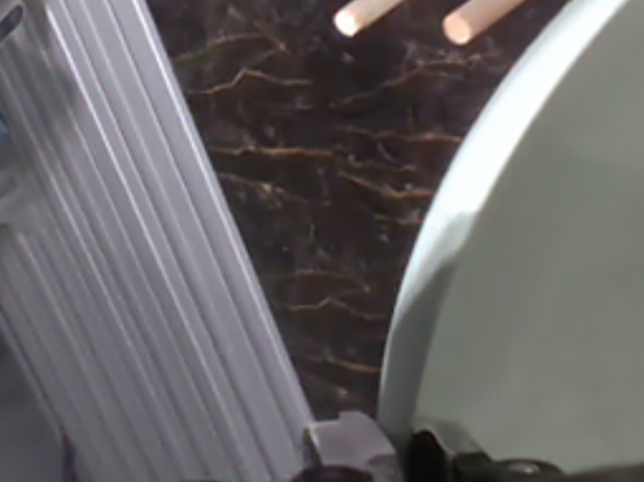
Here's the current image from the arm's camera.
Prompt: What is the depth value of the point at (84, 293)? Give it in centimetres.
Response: Approx. 87.0 cm.

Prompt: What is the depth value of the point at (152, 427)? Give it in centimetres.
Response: Approx. 92.9 cm.

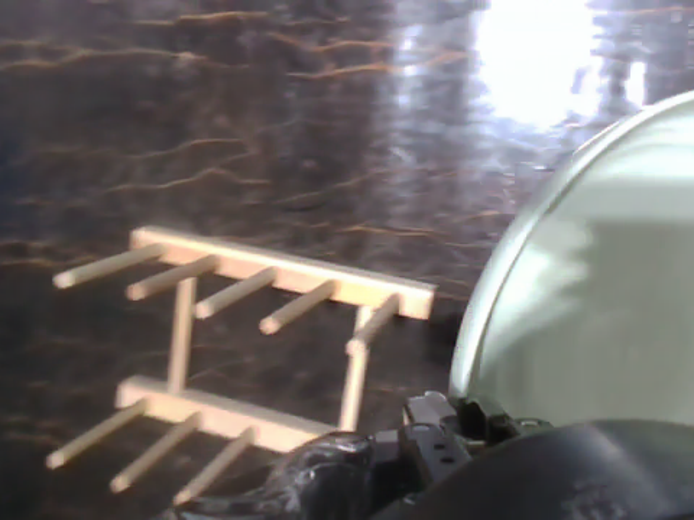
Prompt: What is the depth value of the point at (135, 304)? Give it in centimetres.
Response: Approx. 48.2 cm.

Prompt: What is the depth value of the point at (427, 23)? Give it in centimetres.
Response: Approx. 39.1 cm.

